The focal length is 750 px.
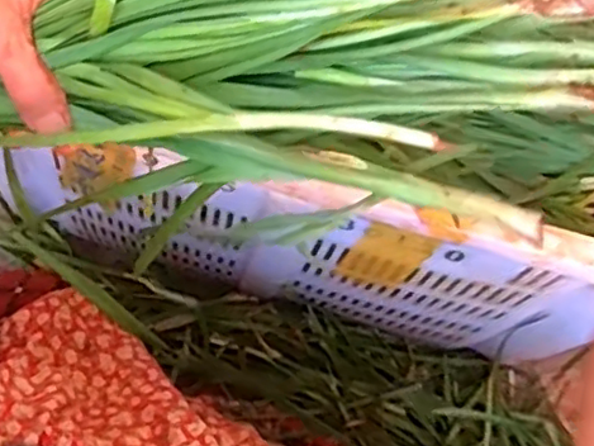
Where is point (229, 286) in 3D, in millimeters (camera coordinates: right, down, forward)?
(-75, 68, 810)

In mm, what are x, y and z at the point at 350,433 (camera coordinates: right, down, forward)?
(46, 197, 734)

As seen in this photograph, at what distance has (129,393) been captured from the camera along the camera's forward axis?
0.486 metres

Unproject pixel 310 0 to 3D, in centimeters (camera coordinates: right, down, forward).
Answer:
(0.4, -7.3, 24.4)

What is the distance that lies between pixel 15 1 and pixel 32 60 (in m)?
0.027

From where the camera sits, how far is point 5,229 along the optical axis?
2.696 ft

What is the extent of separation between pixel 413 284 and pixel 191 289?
0.274m

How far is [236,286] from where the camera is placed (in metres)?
0.801

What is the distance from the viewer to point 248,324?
0.781 meters

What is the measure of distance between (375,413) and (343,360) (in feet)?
0.203

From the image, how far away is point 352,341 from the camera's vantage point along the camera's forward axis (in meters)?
0.815

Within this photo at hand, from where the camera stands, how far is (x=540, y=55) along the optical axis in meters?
0.291

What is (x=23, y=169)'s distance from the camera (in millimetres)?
785

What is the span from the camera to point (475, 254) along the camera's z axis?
1.879ft

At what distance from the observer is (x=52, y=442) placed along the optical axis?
1.230ft

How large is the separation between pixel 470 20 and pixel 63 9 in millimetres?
161
